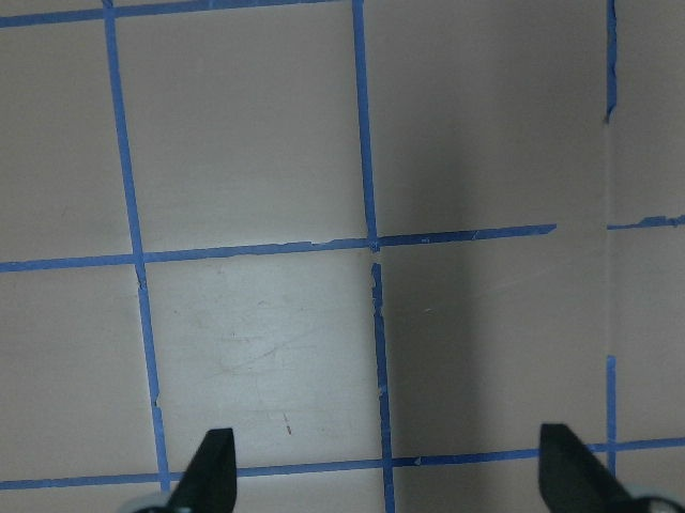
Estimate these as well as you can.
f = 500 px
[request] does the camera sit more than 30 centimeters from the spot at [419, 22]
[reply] Yes.
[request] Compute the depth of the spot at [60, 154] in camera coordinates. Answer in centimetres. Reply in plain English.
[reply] About 49.5 centimeters.
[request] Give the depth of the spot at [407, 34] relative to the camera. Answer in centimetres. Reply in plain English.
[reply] It's 48.0 centimeters away.
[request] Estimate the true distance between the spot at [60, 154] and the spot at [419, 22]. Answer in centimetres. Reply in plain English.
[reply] It's about 37.7 centimeters.
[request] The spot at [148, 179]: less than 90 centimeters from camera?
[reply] Yes.
